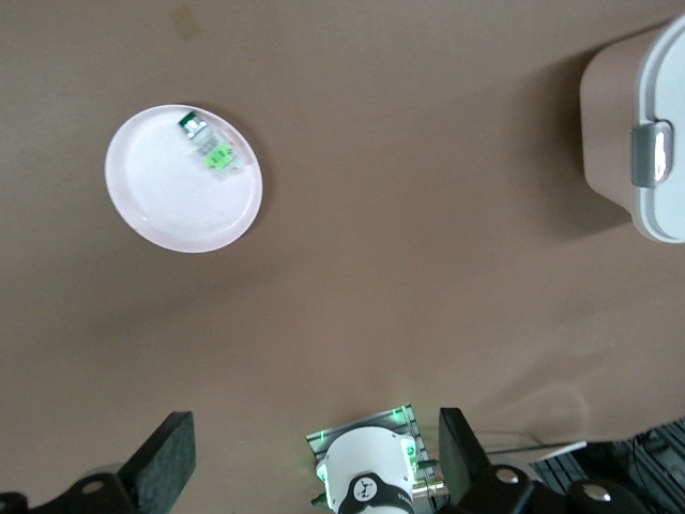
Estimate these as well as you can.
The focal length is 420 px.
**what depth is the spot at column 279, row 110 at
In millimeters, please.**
501

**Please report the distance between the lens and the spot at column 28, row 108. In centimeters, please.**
47.2

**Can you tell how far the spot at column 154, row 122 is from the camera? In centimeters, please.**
48.7

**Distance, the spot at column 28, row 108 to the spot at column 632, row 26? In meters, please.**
0.722

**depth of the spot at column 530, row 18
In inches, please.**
19.2

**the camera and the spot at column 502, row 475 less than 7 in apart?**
yes

